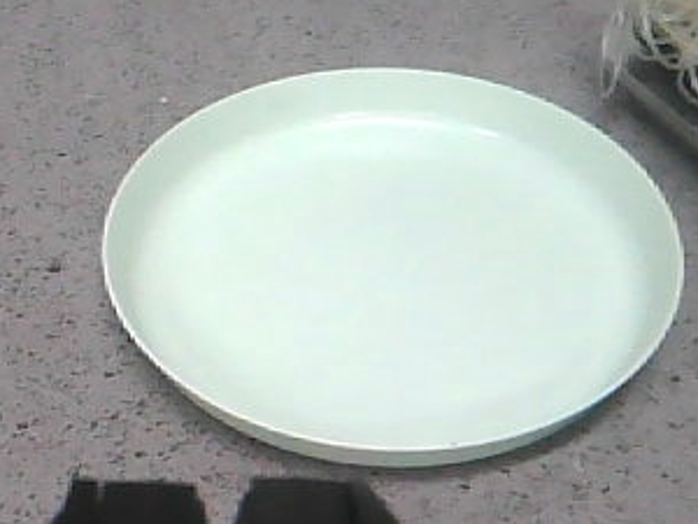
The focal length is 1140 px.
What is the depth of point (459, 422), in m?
0.335
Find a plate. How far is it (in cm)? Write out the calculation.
Pixel: (392, 266)
Opposite edges: (105, 267), (680, 267)
Size in pixels = 680 - 105 = 575 px
True size ≈ 18.2 cm
Depth = focal length × true size / size in pixels = 1140 × 18.2 / 575 = 36.1 cm
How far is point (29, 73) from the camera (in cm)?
49.0
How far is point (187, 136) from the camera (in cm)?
42.5
